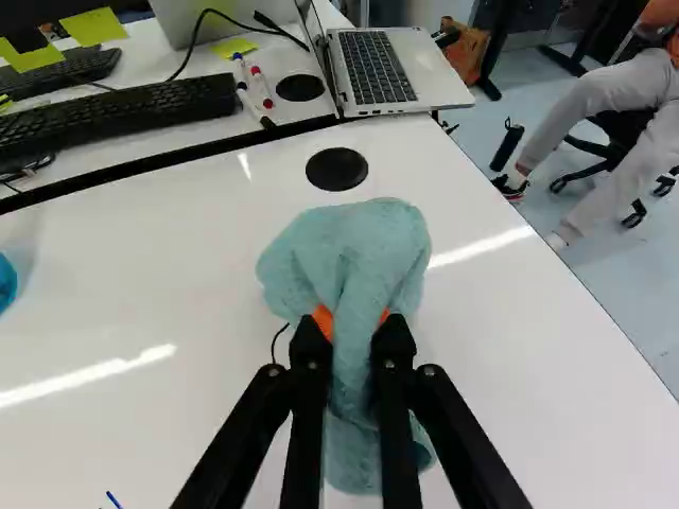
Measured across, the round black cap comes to 3.5 in.
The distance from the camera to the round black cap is 14.4 in.
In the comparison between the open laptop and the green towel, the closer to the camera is the green towel.
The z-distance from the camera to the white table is 11.2 in.
